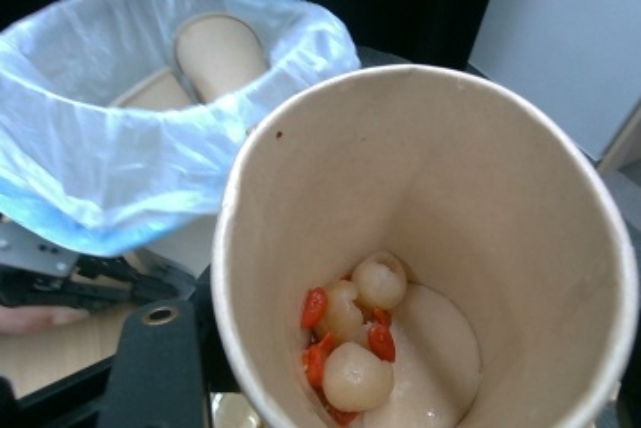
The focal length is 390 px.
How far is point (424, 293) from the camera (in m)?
0.16
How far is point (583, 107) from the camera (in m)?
1.44
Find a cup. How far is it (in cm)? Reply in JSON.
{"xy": [422, 259], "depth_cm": 15.7}
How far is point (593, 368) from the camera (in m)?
0.06
